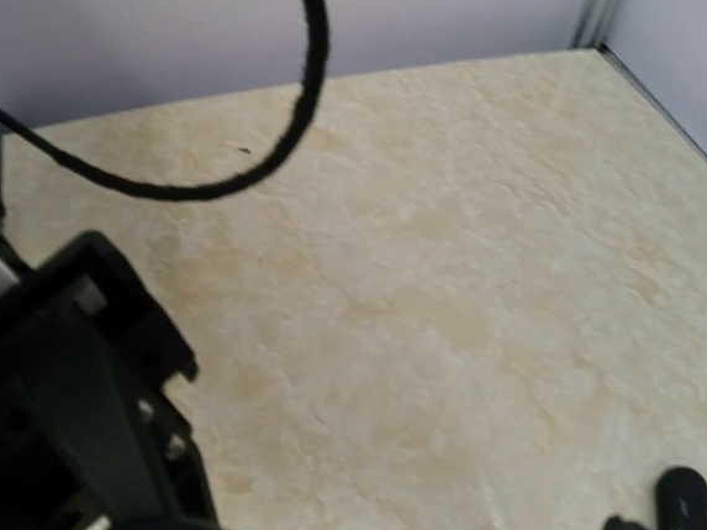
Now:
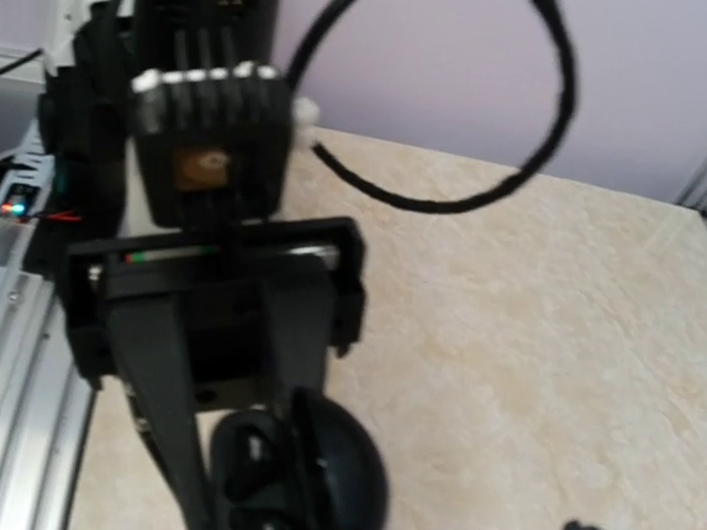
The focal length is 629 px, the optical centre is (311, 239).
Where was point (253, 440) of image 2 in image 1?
moved
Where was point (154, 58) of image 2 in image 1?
out of view
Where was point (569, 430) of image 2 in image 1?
[534, 344]
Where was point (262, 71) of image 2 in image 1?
moved
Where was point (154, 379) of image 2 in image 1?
moved
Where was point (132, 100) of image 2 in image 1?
moved
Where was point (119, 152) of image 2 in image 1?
out of view
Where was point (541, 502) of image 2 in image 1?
[528, 437]
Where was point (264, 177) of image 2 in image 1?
moved
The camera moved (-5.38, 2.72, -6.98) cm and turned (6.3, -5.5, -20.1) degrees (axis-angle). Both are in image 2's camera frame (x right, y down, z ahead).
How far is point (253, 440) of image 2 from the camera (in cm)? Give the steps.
Match in image 1: it moved, so can't triangulate
Estimated depth ≈ 14.0 cm
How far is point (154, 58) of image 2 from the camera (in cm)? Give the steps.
Match in image 1: out of view, so can't triangulate
Estimated depth ≈ 23.6 cm
